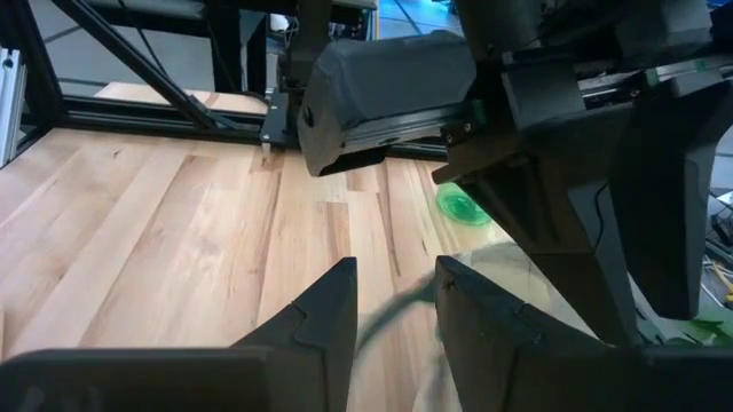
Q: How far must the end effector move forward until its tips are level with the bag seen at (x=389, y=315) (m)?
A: 0.212 meters.
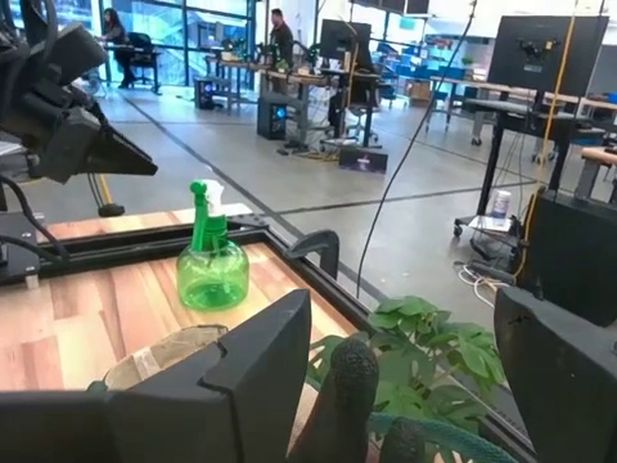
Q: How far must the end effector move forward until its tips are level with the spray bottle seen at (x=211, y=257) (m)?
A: 0.359 meters.
